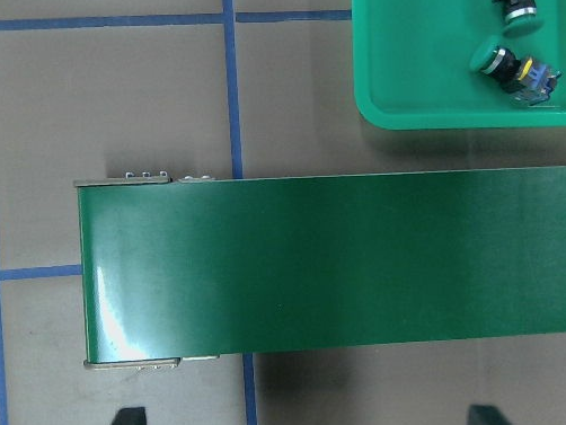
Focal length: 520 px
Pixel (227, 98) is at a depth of 51.9 cm.
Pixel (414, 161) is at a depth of 53.7 cm.
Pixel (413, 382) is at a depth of 53.4 cm.
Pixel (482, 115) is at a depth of 51.7 cm.
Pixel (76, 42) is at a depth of 50.6 cm.
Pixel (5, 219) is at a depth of 49.7 cm.
